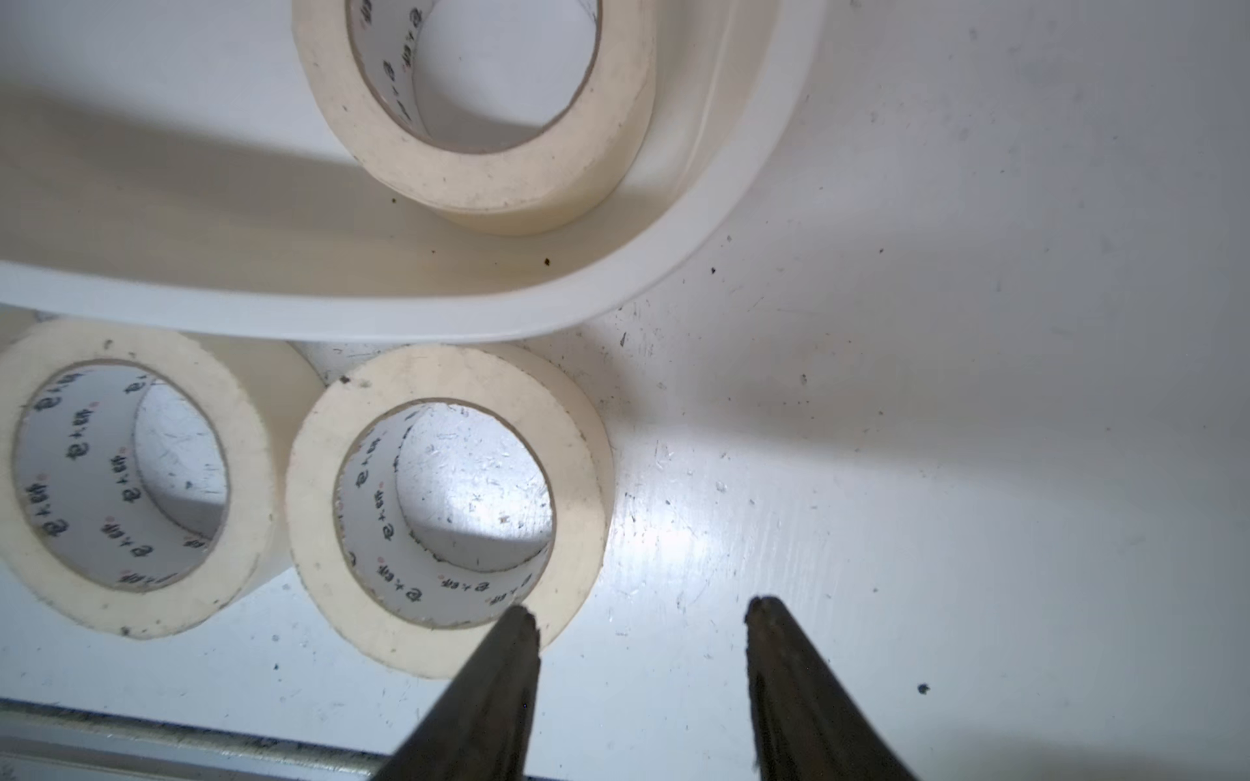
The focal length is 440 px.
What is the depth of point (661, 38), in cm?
17.3
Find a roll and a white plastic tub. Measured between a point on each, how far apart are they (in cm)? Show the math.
Roll: pixel (414, 606), depth ~ 16.7 cm
White plastic tub: pixel (193, 209), depth ~ 17.9 cm
Offset in the image plane ~ 17.5 cm
Depth offset = 17.9 - 16.7 = 1.2 cm
Distance = sqrt(offset in the image plane**2 + depth offset**2) = sqrt(17.5**2 + 1.2**2) = 17.5 cm
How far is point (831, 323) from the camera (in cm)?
18.4
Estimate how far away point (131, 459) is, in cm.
19.2
